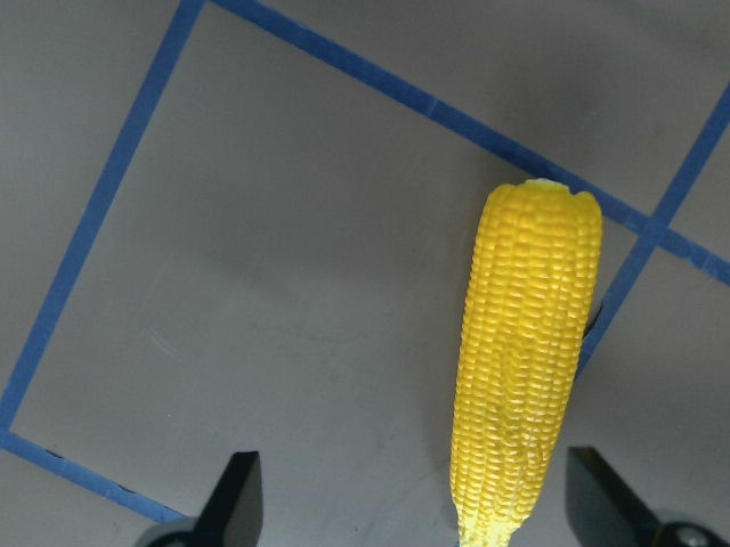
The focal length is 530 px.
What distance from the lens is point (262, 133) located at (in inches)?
9.58

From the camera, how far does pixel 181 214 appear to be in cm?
24.8

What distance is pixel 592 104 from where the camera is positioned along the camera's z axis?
0.243 m

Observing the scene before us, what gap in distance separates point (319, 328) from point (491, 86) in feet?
0.456

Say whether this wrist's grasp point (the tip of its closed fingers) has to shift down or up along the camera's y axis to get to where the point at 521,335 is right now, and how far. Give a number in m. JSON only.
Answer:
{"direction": "up", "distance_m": 0.033}

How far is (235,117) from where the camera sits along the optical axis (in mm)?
242

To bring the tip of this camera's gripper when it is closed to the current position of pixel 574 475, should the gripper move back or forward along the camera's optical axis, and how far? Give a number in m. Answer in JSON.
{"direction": "back", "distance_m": 0.020}

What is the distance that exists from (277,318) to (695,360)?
20.7 centimetres

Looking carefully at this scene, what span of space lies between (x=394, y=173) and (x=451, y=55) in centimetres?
5.9

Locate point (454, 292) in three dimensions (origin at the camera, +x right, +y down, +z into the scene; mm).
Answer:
(41, 10, 255)

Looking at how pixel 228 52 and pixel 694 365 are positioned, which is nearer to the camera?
pixel 228 52

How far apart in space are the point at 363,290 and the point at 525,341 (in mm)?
80

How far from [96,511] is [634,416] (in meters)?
0.277

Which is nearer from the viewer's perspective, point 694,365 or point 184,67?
point 184,67

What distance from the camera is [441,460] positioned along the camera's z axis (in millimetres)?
268

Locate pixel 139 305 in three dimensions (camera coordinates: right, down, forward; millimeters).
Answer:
(-111, 16, 254)

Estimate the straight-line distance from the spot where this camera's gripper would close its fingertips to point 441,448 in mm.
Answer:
113

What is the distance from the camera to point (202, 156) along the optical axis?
0.801ft

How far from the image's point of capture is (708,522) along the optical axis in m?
0.274

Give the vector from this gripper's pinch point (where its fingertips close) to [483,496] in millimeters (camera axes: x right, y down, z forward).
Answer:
(38, 40, 71)

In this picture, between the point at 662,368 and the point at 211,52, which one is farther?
the point at 662,368

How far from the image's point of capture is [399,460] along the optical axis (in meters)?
0.267

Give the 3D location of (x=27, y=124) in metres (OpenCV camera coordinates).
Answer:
(-0.157, -0.068, 0.241)

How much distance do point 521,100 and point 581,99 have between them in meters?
0.027

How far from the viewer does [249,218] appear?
0.815ft
